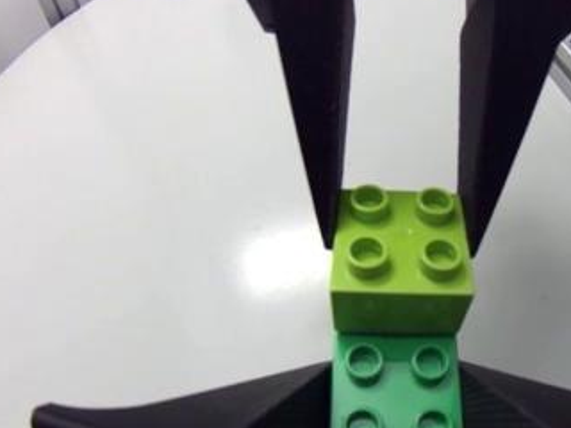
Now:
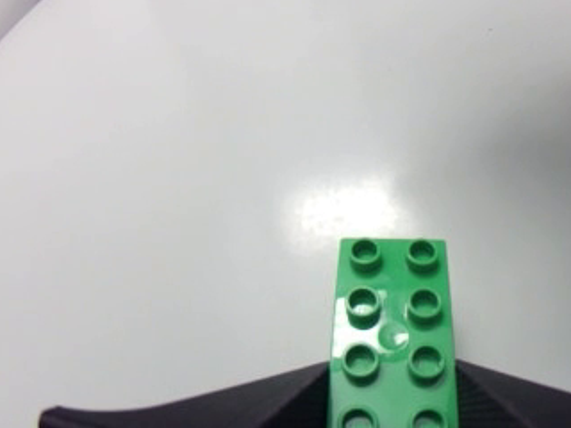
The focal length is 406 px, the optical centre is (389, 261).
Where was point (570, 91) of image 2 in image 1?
hidden
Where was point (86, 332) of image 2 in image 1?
out of view
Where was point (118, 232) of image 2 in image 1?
[75, 383]
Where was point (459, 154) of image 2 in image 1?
[307, 315]
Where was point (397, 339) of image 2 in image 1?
moved
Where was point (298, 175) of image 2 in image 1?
[190, 342]
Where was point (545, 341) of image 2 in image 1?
out of view
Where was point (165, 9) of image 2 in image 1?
[82, 145]
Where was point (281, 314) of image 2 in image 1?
out of view
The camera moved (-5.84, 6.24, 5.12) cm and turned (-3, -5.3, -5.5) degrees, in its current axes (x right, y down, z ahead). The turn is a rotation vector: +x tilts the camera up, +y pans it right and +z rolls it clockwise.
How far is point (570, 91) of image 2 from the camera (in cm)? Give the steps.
Same point in image 1: hidden, so can't triangulate
Depth by eye: about 19.4 cm
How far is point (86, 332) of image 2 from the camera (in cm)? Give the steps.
Same point in image 1: out of view, so can't triangulate
Depth by eye: about 14.3 cm
